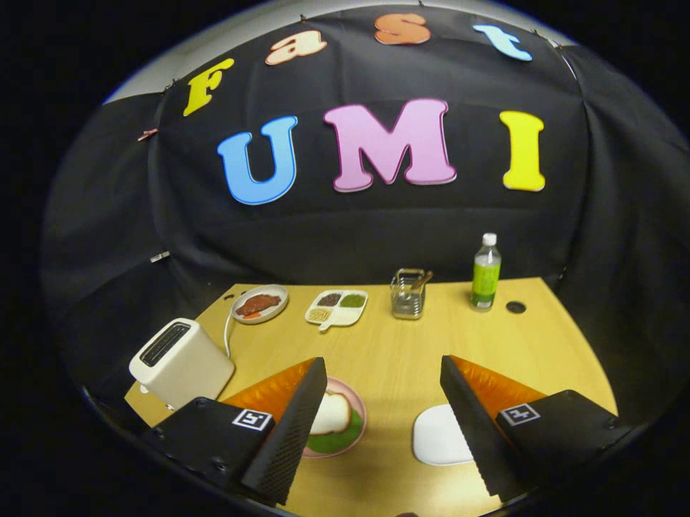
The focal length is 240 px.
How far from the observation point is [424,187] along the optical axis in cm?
63.2

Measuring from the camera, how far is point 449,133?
1.768 ft

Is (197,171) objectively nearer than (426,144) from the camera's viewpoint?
No

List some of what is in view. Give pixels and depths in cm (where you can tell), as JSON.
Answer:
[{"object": "white tray", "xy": [438, 435], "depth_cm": 23.0}, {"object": "bench", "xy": [385, 345], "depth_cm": 47.8}, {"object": "toaster", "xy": [181, 360]}, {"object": "leafy greens", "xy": [338, 441], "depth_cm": 25.1}]

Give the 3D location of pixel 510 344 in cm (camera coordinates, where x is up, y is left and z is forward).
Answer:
(-20.7, -33.7, 37.0)

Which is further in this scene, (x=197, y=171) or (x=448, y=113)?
(x=197, y=171)

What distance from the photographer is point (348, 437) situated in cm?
25.7

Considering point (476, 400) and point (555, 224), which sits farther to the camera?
point (555, 224)

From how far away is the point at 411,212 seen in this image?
67.4 cm

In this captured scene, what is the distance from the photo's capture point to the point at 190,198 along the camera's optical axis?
85.9 centimetres

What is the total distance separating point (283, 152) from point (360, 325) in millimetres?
643

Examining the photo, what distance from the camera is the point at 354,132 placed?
1.972ft

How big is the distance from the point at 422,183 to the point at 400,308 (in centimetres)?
40.8

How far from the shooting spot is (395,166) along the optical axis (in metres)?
0.620

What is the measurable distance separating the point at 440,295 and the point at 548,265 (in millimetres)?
489

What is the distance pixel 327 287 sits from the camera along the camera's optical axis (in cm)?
78.3

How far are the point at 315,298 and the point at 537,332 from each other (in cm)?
63.2

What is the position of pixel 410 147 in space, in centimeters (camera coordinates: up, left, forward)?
(36.7, -17.1, 58.6)
